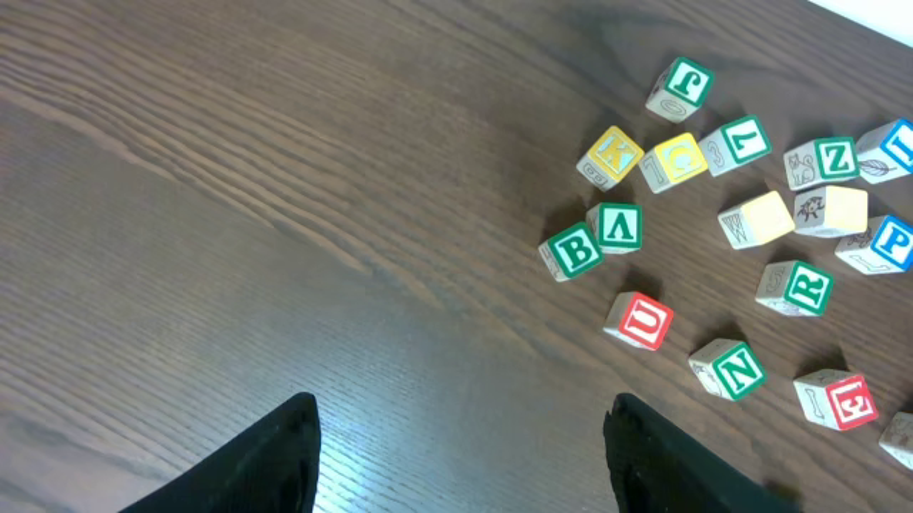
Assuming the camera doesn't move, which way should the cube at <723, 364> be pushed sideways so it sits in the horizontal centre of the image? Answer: left
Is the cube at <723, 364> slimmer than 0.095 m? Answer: yes
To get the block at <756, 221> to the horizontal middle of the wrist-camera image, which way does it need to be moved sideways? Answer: left
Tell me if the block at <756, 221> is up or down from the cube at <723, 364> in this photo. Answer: up
